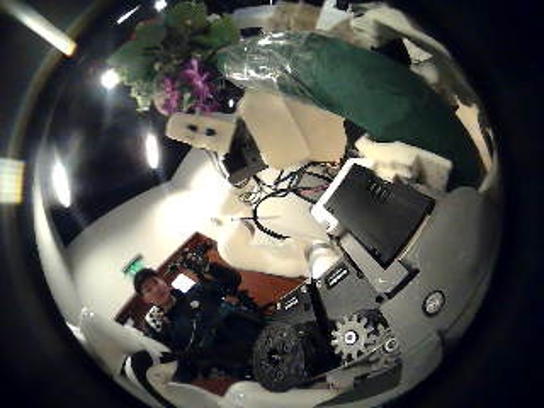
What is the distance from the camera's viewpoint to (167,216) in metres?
1.677

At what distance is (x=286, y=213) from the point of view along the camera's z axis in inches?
79.96

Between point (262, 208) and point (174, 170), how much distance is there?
2.057m

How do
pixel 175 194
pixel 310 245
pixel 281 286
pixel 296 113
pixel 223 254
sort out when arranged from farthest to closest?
pixel 175 194 → pixel 281 286 → pixel 310 245 → pixel 223 254 → pixel 296 113

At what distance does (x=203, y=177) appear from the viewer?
2169mm

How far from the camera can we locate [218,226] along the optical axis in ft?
5.766

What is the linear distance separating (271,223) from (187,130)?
187.9 centimetres

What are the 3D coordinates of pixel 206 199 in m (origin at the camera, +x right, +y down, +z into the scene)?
(-1.010, -0.019, 1.965)

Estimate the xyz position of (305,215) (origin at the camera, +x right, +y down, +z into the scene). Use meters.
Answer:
(0.590, 0.229, 2.045)

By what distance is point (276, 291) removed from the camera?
143.9cm

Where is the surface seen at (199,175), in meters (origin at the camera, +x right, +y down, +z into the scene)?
(-1.277, -0.462, 2.185)

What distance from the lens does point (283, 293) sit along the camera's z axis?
4.674 feet

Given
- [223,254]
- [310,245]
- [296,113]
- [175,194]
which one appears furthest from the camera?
[175,194]

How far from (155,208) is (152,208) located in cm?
6.9

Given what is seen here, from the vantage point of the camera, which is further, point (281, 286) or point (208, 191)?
point (208, 191)

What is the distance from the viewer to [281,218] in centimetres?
198.3

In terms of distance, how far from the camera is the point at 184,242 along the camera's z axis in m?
1.418

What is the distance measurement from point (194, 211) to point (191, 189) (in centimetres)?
47.6

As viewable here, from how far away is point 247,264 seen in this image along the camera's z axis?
0.365 m

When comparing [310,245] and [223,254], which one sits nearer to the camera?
[223,254]

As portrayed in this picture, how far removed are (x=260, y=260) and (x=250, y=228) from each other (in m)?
0.106

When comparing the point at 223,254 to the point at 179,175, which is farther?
the point at 179,175

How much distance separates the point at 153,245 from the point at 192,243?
0.588m
